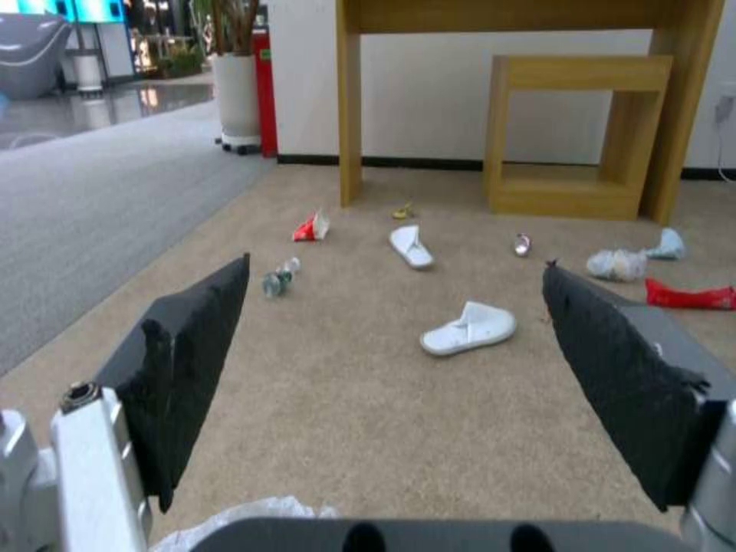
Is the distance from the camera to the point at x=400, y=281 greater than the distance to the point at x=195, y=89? nope
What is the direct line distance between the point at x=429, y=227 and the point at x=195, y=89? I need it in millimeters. 5388 millimetres
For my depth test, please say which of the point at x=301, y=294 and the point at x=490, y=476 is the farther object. the point at x=301, y=294
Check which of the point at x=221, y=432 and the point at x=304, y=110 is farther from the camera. the point at x=304, y=110
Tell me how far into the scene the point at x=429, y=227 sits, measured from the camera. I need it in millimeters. 1479 millimetres
